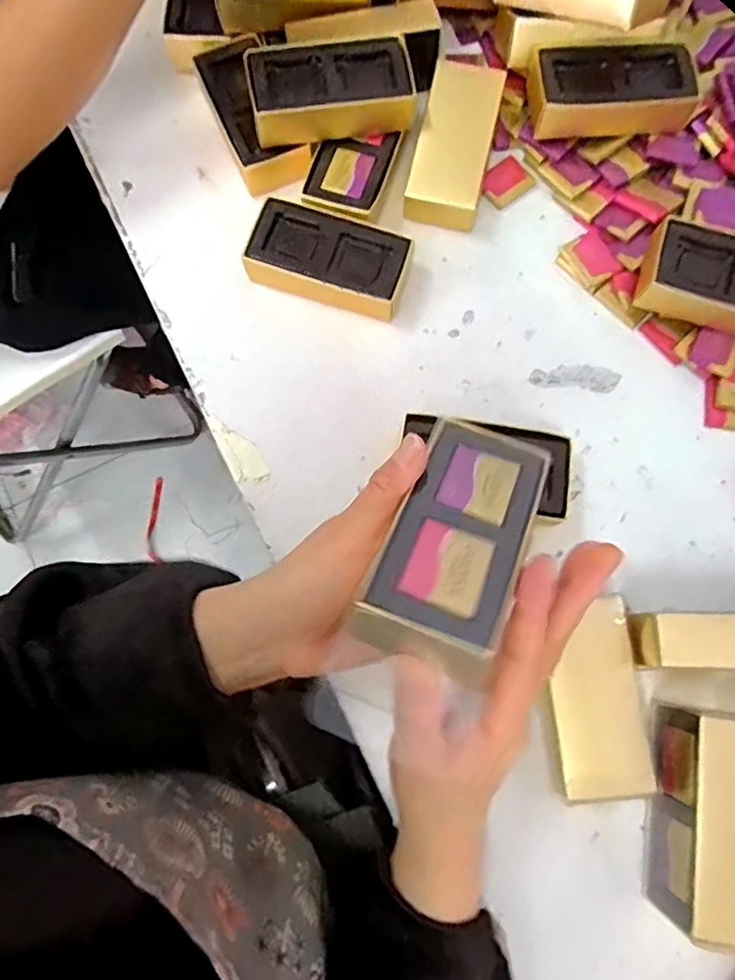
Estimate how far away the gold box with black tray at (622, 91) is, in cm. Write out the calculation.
Edge pixels: (526, 93), (698, 86)
Real span ≈ 12.9 cm
Span in the image = √((698 - 526)² + (93 - 86)²) = 172 px
Focal length ≈ 590 px
Depth = focal length × real span / span in the image = 590 × 12.9 / 172 = 44.2 cm
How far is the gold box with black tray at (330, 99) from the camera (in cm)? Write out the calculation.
Edge pixels: (249, 99), (413, 78)
Real span ≈ 11.9 cm
Span in the image = √((413 - 249)² + (99 - 78)²) = 165 px
Depth = focal length × real span / span in the image = 590 × 11.9 / 165 = 42.6 cm
